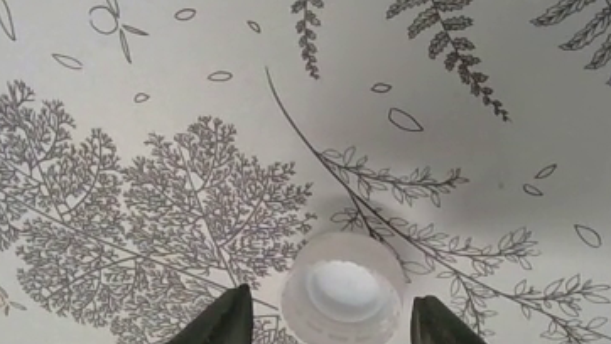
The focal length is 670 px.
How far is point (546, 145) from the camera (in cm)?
14.8
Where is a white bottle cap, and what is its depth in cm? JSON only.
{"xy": [341, 302], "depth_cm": 16.7}
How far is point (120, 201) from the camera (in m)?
0.176
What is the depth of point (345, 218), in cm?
16.7
